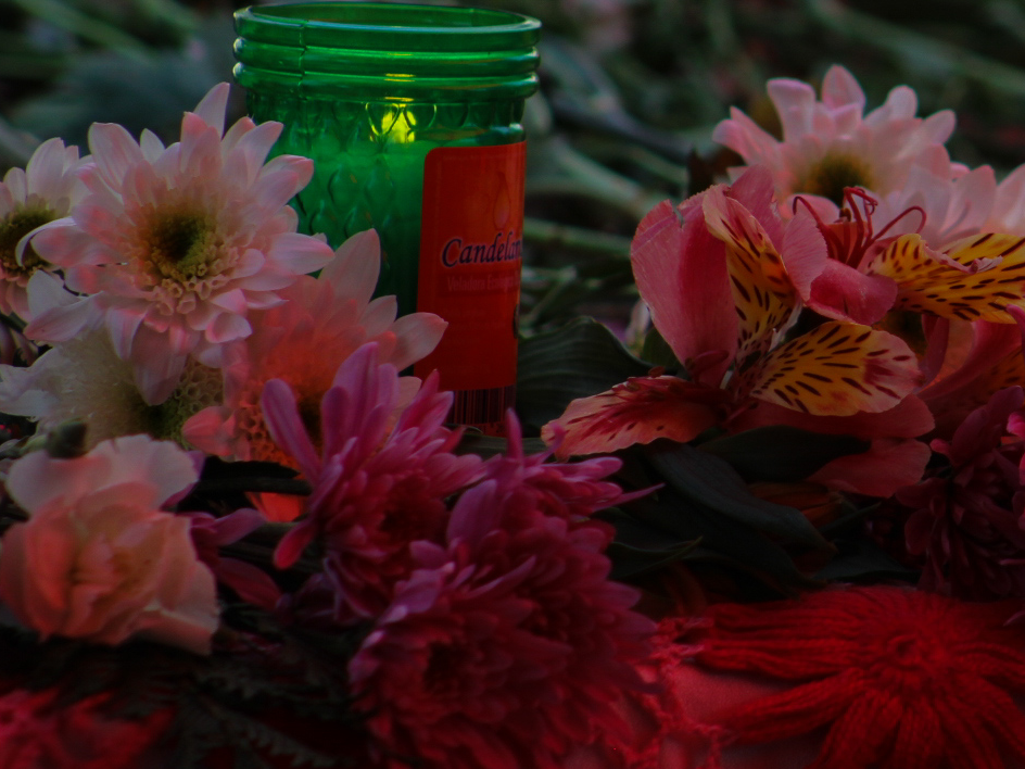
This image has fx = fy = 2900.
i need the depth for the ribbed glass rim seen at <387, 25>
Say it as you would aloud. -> fifty-four centimetres
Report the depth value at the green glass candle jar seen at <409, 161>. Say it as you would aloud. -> fifty-two centimetres
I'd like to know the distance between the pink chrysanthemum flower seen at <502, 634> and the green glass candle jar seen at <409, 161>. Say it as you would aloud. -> ten centimetres
